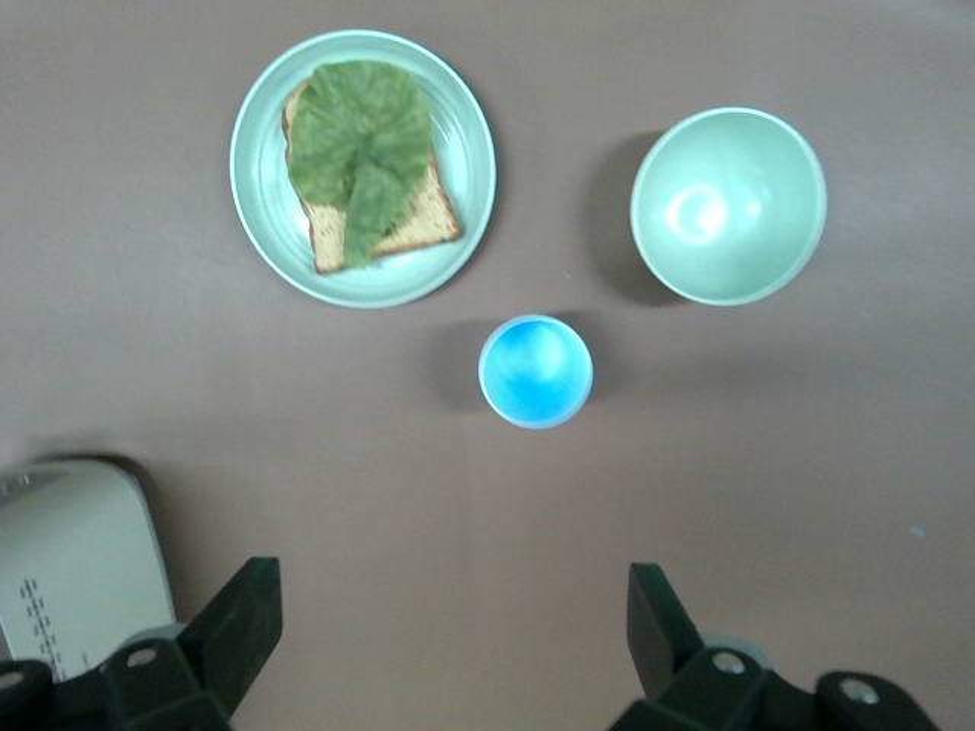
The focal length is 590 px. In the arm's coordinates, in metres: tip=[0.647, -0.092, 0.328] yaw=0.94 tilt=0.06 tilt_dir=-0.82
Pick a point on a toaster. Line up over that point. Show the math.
Toaster: at (69, 556)
Where the gripper would land: (484, 389)
Error right in the picture ≈ -0.289 m
Error up in the picture ≈ -0.093 m
Picture right, in the arm's axes = (cos(yaw), sin(yaw)) = (cos(0.94), sin(0.94)) = (0.590, 0.808)
Picture up, in the arm's axes = (-sin(yaw), cos(yaw)) = (-0.808, 0.590)
Move = error right × picture right + error up × picture up = -0.289 × (0.590, 0.808) + (-0.093) × (-0.808, 0.590) = (-0.095, -0.288) m
New position = tip + move = (0.647, -0.092) + (-0.095, -0.288) = (0.552, -0.380) m
Distance to move = √((-0.095)² + (-0.288)²) = 0.303 m
Lined up already (within 0.02 m)? 0.303 ≥ 0.02, so no
